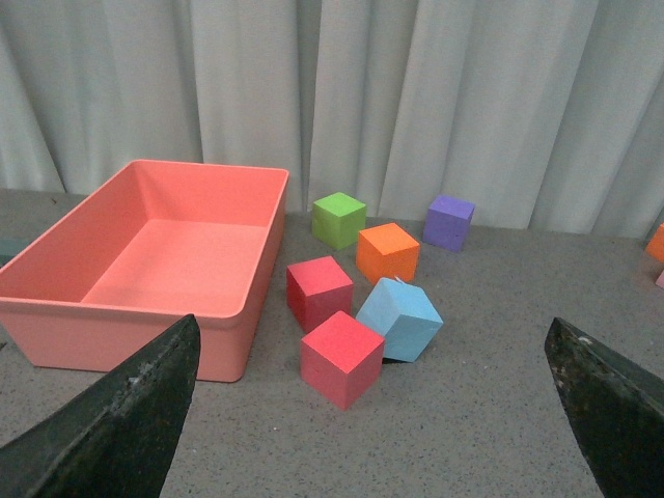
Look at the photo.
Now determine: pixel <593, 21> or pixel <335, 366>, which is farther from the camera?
Pixel <593, 21>
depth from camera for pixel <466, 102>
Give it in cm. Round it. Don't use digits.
Sixty-three centimetres
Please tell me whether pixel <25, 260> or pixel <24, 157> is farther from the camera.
Pixel <24, 157>
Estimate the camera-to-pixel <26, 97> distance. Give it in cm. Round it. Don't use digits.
Sixty-six centimetres
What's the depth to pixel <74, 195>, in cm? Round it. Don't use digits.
Seventy-five centimetres
